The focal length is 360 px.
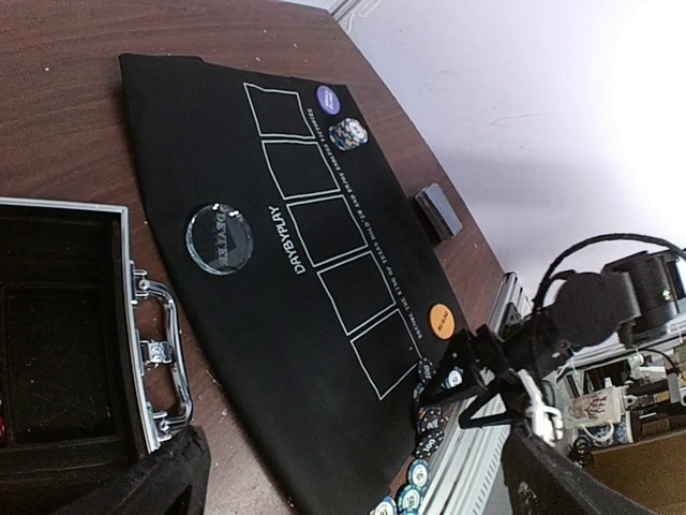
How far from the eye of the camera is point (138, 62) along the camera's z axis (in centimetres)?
26.5

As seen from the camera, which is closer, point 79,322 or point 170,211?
point 79,322

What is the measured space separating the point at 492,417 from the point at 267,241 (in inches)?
11.91

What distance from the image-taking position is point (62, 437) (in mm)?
153

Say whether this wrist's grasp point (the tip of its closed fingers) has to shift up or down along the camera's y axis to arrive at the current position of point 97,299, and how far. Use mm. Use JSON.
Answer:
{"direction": "up", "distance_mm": 31}

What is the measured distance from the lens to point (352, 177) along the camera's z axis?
464 mm

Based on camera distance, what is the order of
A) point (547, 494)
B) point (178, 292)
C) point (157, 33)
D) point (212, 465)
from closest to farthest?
1. point (547, 494)
2. point (212, 465)
3. point (178, 292)
4. point (157, 33)

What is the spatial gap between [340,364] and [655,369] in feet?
4.42

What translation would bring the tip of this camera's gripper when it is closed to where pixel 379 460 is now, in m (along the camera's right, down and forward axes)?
(0.025, 0.138, 0.229)

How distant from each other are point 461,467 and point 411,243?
1.034ft

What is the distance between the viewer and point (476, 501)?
1.320 ft

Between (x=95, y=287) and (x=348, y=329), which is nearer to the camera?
(x=95, y=287)

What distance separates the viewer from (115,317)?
0.19 m

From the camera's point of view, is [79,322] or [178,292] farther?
[178,292]

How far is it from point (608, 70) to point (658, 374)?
1.15 metres

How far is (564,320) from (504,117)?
54.3 centimetres

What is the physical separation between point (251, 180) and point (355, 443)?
27.2 centimetres

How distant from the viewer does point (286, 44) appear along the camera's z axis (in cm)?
48.8

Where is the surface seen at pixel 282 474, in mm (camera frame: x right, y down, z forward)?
(-56, 163, 250)

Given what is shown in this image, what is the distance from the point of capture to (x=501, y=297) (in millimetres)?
678

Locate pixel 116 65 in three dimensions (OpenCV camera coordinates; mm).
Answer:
(-240, -204, 271)

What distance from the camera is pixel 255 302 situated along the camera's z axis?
0.984 feet

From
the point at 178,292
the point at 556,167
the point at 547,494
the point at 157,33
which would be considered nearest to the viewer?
the point at 547,494

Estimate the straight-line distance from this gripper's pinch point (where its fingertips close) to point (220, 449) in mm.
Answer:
191

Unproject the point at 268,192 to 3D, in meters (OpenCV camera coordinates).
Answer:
(-0.085, -0.076, 0.352)

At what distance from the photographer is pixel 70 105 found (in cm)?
22.8

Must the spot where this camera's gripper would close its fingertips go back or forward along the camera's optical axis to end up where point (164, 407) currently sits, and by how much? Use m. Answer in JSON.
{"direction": "forward", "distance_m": 0.124}
